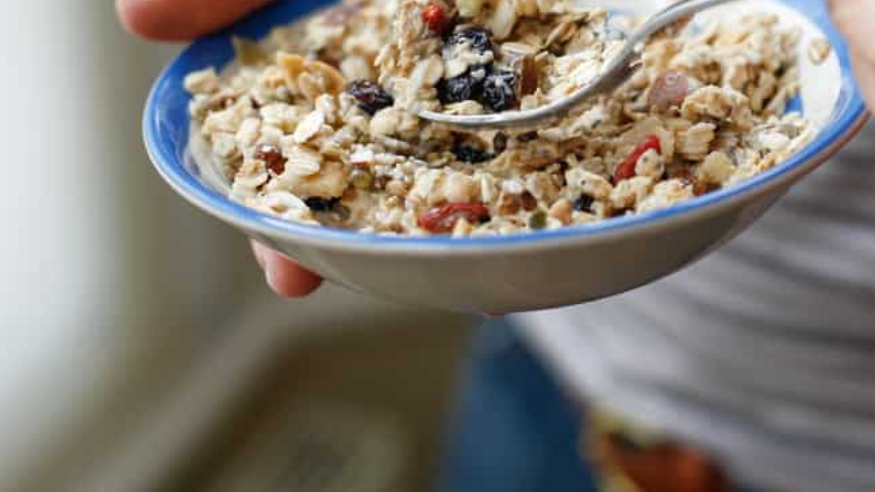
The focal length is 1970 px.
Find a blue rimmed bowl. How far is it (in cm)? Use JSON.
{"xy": [544, 250], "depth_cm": 40.2}
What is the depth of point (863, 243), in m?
0.626
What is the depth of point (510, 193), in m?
0.448
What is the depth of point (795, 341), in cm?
64.0
